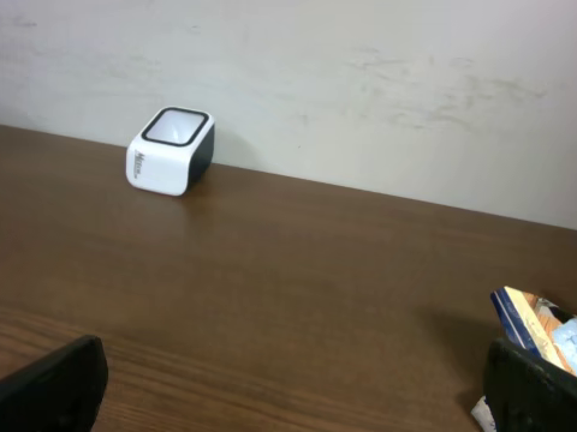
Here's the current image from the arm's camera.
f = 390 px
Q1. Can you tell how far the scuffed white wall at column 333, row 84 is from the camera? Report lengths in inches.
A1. 23 inches

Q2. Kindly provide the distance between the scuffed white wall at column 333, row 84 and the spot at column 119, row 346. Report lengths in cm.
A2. 44 centimeters

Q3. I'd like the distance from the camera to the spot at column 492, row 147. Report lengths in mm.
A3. 575 millimeters

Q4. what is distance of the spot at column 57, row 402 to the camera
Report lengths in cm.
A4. 8 centimeters

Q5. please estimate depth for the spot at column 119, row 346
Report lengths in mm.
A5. 307 millimeters

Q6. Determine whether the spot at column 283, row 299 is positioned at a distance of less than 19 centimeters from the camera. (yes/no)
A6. no

